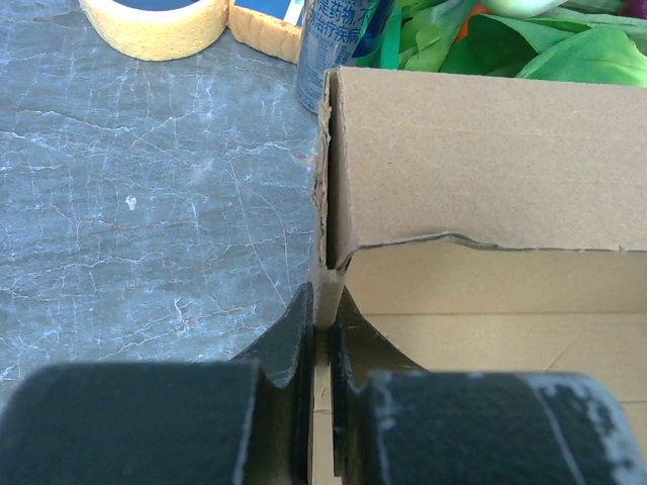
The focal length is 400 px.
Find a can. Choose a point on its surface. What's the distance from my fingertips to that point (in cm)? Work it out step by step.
Where the fingertips would meet: pixel (323, 295), depth ≈ 14.9 cm
Can: pixel (342, 29), depth ≈ 22.5 cm
Ahead = object depth - fingertip depth = 22.5 - 14.9 = 7.6 cm
Right of the fingertips ≈ 0.9 cm
Down from the fingertips ≈ -14.2 cm
Straight-line distance = √(ahead² + right² + down²) = √(7.6² + 0.9² + (-14.2)²) = 16.1 cm
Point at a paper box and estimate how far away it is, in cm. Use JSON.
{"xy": [481, 201], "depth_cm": 8.4}
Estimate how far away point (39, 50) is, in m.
0.29
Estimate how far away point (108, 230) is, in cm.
25.6
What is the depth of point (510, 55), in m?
0.27
